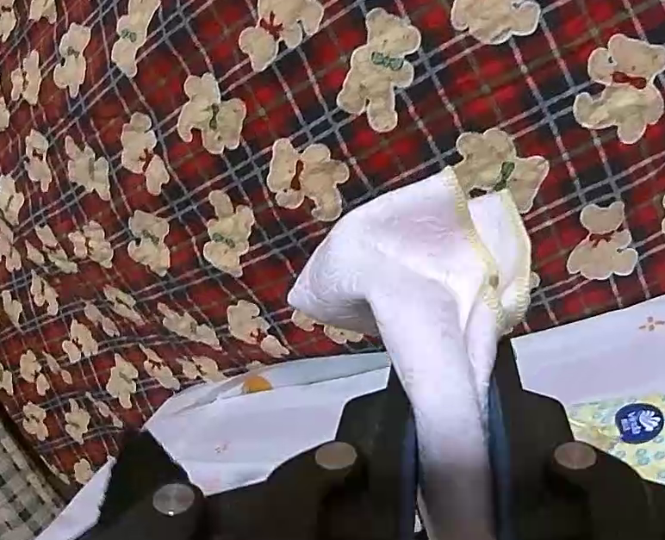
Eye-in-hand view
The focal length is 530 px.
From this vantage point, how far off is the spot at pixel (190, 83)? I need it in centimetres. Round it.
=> 42 cm.
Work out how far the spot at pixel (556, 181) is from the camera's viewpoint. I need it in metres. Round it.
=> 0.35 m.
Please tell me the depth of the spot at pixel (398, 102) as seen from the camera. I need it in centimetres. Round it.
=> 36 cm.
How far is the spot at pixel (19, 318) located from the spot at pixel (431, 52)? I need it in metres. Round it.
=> 0.80 m.
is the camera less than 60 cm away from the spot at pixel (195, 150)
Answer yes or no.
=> Yes.
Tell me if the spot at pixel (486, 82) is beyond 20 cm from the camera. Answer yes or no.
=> Yes.
